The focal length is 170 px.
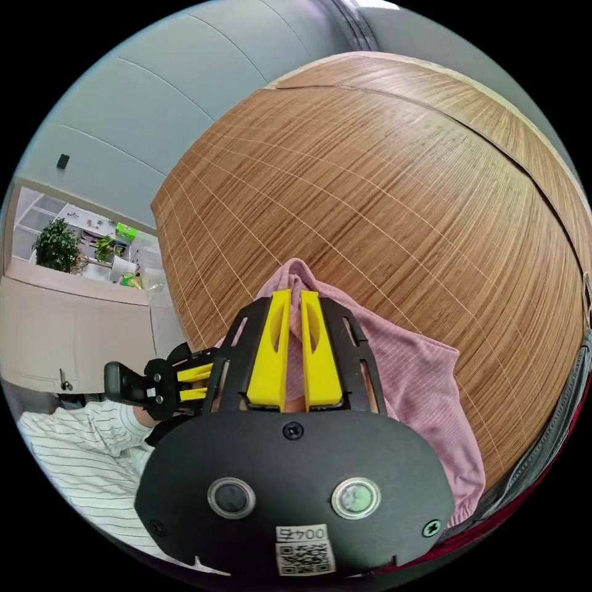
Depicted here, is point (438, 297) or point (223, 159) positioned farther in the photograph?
point (223, 159)

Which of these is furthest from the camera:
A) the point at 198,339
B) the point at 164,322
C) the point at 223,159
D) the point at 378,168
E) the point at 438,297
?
the point at 164,322

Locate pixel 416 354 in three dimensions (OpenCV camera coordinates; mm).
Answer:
(121, 56, 149)

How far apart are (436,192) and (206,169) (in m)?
0.648

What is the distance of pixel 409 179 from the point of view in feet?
0.648

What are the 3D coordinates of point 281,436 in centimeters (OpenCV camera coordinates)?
(-0.6, 4.2, 4.3)

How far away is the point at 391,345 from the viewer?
166mm

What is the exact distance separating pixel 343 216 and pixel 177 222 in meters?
0.514

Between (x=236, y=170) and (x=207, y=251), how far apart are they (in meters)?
0.234

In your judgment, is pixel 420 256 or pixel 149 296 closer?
pixel 420 256

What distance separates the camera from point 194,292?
33.8cm

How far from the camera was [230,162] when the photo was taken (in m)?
0.376

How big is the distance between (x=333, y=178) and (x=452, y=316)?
0.277m

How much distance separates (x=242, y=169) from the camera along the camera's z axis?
347mm

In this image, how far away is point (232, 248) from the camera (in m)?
0.309

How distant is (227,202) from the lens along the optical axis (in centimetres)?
34.4

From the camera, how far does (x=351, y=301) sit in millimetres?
200

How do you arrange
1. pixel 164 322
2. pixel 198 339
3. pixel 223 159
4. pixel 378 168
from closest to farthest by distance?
1. pixel 378 168
2. pixel 198 339
3. pixel 223 159
4. pixel 164 322

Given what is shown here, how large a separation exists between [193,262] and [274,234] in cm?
22.3

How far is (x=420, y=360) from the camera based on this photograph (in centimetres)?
14.5

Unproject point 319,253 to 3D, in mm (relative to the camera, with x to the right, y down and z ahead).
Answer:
(29, -68, 242)

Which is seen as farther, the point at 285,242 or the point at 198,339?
the point at 198,339

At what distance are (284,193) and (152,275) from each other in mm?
2893
